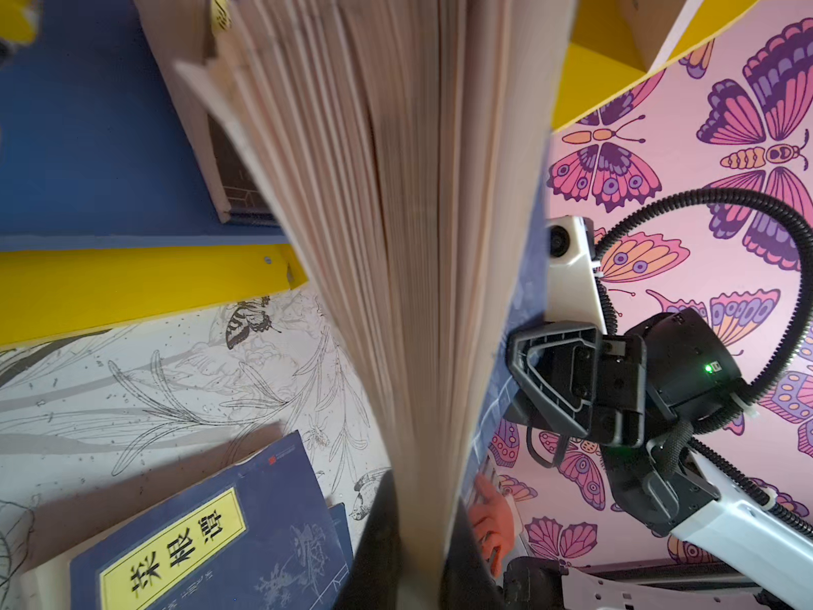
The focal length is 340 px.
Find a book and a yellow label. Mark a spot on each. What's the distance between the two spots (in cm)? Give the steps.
Book: pixel (241, 539), depth ≈ 24.7 cm
Yellow label: pixel (149, 570), depth ≈ 19.5 cm
Difference in the image plane ≈ 3.1 cm
Depth difference = 24.7 - 19.5 = 5.2 cm
Total distance = √(difference in the image plane² + depth difference²) = √(3.1² + 5.2²) = 6.1 cm
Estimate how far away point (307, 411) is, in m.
0.376
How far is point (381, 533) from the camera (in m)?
0.070
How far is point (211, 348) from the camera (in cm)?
31.1
